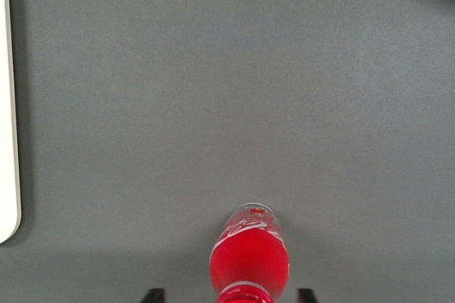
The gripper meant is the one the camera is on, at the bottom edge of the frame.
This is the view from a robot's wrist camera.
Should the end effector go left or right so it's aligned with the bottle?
Right!
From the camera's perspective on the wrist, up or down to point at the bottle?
Should be up.
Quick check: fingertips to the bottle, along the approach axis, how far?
19 millimeters along the approach axis.
